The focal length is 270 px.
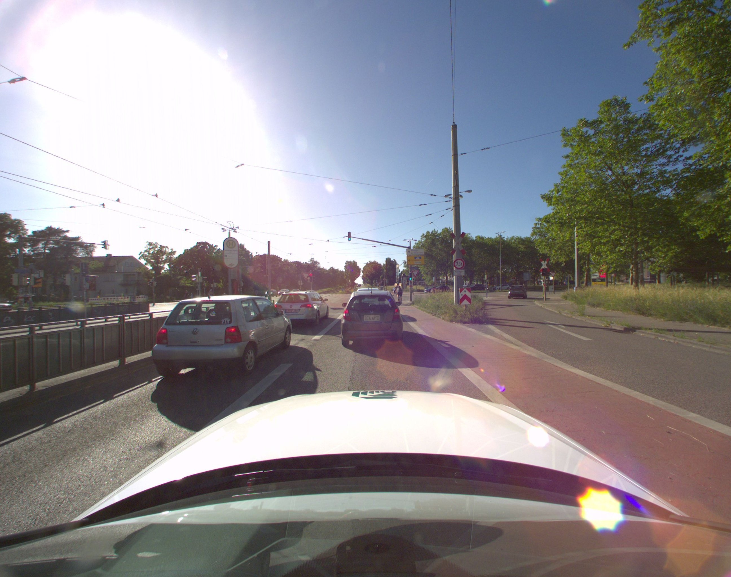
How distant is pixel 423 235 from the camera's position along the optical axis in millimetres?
76986

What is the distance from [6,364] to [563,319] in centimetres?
1650

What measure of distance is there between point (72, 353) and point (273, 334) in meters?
3.23

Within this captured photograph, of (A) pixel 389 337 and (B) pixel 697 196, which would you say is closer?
(A) pixel 389 337

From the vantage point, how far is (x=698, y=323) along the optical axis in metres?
9.41

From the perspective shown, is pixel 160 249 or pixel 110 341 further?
pixel 160 249

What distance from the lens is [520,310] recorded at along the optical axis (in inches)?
689

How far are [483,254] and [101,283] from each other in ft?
320

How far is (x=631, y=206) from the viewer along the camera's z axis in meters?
18.7

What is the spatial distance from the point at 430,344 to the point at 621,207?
20876 mm

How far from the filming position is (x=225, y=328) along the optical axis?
15.6 ft

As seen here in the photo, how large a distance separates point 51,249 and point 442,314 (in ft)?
276

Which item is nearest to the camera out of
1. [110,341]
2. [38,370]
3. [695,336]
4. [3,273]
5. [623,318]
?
[38,370]

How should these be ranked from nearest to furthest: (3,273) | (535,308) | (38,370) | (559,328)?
(38,370) → (559,328) → (535,308) → (3,273)

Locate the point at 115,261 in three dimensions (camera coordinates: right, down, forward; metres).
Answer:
(-72.22, -7.13, 77.36)

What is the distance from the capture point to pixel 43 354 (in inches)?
165

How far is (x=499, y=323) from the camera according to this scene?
38.1ft

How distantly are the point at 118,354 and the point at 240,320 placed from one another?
282cm

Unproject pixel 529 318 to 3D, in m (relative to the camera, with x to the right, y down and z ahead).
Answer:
(7.64, 1.52, 13.18)

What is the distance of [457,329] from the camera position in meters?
10.1

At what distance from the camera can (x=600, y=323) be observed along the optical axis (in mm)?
11420

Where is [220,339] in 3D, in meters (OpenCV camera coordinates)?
(-2.57, 0.89, 4.69)

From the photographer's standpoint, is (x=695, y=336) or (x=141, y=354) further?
(x=695, y=336)
